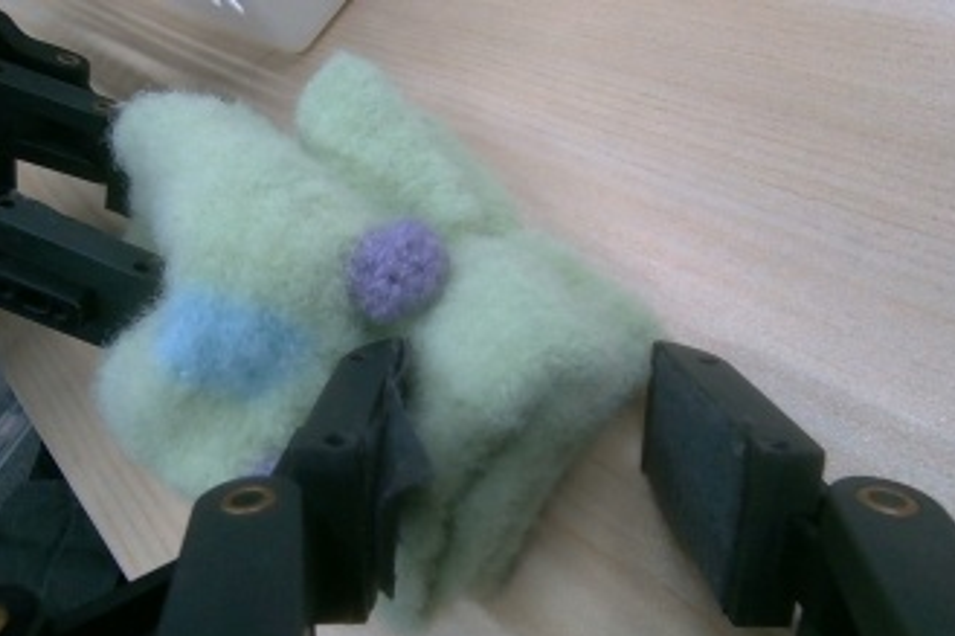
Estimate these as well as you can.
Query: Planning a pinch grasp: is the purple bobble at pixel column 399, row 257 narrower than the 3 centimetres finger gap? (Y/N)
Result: Y
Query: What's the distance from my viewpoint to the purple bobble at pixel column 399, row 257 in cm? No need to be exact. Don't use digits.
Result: Nine centimetres
